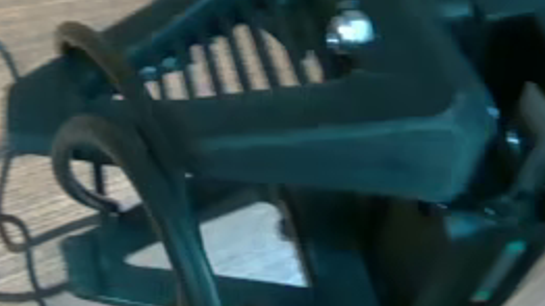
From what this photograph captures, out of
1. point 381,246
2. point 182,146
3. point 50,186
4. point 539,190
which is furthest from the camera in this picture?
point 50,186

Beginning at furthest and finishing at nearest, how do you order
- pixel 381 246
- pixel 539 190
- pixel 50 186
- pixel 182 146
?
pixel 50 186
pixel 381 246
pixel 539 190
pixel 182 146

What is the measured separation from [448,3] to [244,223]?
333 millimetres

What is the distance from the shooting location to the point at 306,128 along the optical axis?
105 millimetres

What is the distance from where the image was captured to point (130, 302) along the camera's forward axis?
162mm

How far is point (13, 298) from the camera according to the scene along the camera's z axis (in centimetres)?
34.4

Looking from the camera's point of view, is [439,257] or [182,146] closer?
[182,146]

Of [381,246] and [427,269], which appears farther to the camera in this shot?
[381,246]

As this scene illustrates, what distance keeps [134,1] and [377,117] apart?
15.13 inches

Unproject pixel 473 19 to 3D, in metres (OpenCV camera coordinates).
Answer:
(0.033, -0.023, 0.115)

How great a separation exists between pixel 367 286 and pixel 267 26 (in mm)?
71

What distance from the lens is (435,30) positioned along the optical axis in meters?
0.109

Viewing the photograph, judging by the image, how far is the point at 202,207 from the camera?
0.586 feet

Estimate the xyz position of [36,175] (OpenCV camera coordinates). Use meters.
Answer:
(-0.134, 0.013, 0.374)

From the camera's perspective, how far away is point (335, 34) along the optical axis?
115 mm

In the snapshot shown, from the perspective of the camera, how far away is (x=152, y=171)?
0.092 meters

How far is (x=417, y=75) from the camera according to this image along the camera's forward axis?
10.4cm

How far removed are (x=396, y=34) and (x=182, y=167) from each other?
1.61 inches

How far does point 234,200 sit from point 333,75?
78 millimetres

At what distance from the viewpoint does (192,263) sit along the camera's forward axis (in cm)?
8.2

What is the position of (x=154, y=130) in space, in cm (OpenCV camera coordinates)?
(-1.8, -0.4, 10.0)
